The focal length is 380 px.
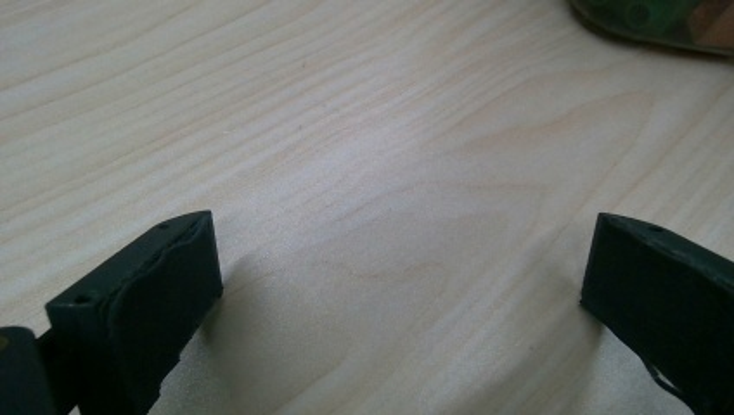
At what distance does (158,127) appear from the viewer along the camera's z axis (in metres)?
0.120

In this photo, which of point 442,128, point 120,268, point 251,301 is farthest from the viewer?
point 442,128

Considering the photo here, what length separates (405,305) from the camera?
0.311ft

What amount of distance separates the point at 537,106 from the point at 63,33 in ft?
0.569

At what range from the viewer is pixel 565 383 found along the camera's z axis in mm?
86

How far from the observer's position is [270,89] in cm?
12.7

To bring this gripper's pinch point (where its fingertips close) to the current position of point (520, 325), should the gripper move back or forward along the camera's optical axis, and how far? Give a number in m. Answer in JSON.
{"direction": "back", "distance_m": 0.021}

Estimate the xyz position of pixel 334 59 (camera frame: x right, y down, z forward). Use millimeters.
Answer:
(-11, -52, 132)

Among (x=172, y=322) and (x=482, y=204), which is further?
(x=482, y=204)

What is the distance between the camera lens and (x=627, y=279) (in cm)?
7.3

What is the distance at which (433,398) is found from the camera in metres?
0.086

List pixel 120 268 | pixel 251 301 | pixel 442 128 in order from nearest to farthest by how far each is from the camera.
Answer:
pixel 120 268 < pixel 251 301 < pixel 442 128

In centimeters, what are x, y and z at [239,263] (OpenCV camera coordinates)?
(-3.4, 1.5, 10.0)

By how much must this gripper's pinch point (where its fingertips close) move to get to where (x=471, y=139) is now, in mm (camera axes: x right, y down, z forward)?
(23, -29, 3)

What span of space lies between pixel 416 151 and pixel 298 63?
54 millimetres

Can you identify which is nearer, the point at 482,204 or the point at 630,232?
the point at 630,232

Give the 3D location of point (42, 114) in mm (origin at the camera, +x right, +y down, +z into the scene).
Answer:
(-107, -31, 123)

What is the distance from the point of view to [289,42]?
0.136 m

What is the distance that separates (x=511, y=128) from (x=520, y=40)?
1.61 inches

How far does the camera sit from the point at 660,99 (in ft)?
0.402

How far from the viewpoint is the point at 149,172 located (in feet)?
0.371

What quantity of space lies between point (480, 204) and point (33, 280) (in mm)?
122

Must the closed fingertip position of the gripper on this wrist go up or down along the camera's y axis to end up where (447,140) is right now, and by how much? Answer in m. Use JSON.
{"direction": "up", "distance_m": 0.028}

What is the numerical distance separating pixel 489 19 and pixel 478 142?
0.057m

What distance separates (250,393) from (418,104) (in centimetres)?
9.6

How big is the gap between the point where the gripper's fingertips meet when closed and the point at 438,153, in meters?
0.027

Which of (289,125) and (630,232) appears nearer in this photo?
(630,232)
